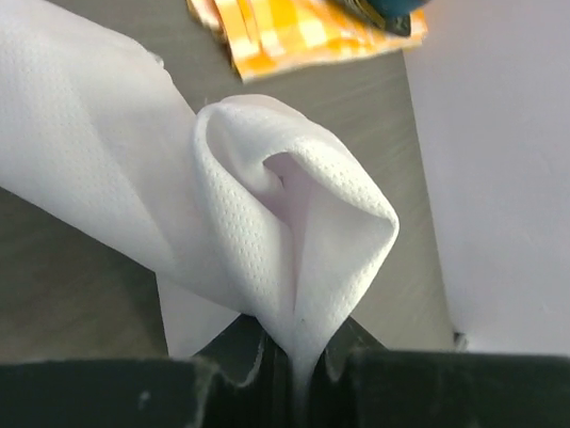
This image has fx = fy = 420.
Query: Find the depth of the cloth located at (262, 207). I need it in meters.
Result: about 0.10 m
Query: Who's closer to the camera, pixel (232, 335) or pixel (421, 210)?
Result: pixel (232, 335)
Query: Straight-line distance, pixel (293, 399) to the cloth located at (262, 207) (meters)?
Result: about 0.04 m
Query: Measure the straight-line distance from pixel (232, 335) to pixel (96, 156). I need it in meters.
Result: about 0.08 m
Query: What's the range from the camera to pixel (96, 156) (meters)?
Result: about 0.14 m
